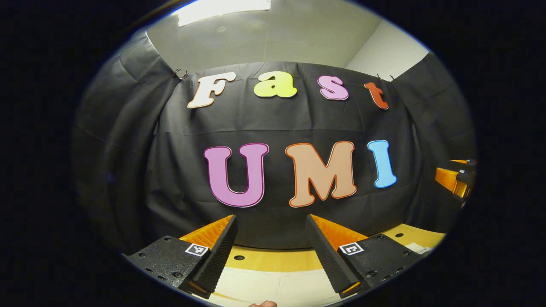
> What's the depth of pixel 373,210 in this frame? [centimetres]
48.1 centimetres
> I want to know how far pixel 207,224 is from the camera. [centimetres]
54.8 centimetres
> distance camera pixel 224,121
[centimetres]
60.2 centimetres
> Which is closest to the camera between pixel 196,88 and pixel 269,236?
pixel 269,236
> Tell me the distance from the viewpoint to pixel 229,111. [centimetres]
60.8 centimetres
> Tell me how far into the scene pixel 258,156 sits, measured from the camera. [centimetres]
55.5 centimetres
